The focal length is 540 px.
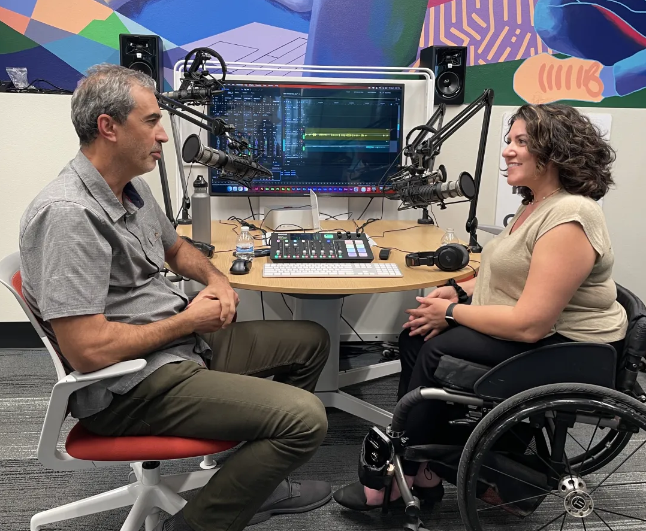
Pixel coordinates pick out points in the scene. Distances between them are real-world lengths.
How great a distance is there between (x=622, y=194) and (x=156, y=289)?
8.36 ft

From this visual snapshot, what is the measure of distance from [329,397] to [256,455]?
0.88 meters

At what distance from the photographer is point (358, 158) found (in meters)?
2.46

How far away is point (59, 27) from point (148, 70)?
1.82 feet

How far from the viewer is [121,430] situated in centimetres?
130

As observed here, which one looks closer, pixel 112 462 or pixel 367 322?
pixel 112 462

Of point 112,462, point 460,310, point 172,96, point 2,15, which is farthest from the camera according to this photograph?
point 2,15

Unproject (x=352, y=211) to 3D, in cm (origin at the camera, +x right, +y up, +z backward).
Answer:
(15, 28, -272)

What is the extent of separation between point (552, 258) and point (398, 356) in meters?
1.59

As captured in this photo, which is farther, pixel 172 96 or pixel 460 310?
pixel 172 96

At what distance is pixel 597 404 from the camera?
1259 millimetres

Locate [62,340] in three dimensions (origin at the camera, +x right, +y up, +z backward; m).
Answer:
(-0.58, -0.17, -1.19)

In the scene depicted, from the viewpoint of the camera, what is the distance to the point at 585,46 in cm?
275

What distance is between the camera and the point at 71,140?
259cm

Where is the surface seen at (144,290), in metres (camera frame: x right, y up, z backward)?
(-0.48, -0.07, -1.45)

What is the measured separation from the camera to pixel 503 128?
2737mm

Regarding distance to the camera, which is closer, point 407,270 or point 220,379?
point 220,379

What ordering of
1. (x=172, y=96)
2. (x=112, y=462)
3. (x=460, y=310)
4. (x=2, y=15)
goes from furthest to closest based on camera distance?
(x=2, y=15)
(x=172, y=96)
(x=460, y=310)
(x=112, y=462)

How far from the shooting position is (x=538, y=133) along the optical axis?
4.78ft

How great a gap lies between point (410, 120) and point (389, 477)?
173 centimetres

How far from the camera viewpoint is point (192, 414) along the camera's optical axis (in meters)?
1.30

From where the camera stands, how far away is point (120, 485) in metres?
1.84

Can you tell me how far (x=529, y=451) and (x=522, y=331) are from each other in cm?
36
